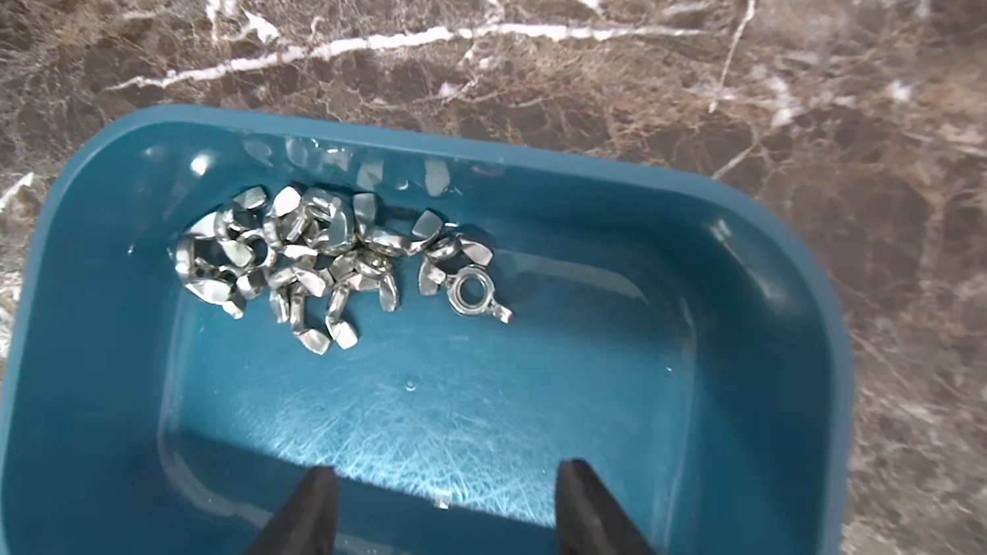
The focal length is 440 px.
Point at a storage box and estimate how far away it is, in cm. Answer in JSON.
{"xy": [14, 390], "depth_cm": 14.3}
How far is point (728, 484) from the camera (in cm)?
15.0
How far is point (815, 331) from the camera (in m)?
0.12
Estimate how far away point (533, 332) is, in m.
0.18
